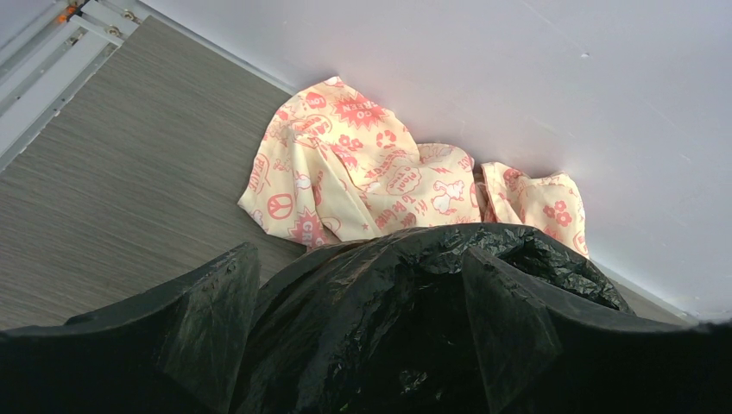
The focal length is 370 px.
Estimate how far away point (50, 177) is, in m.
0.317
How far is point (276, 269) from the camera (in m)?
0.379
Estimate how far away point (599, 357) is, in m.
0.061
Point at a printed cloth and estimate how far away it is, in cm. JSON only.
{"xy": [539, 203], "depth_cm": 44.0}
